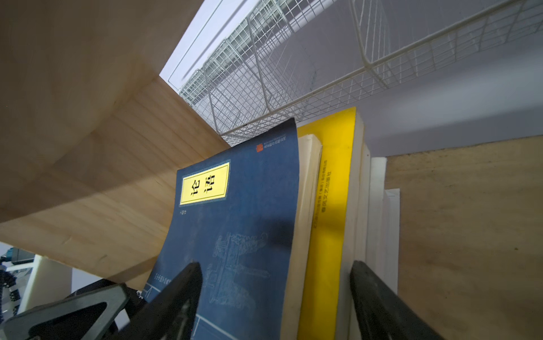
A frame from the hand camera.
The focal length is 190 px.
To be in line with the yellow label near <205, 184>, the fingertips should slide sixty-four millimetres left.
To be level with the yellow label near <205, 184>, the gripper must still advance ninety-three millimetres.
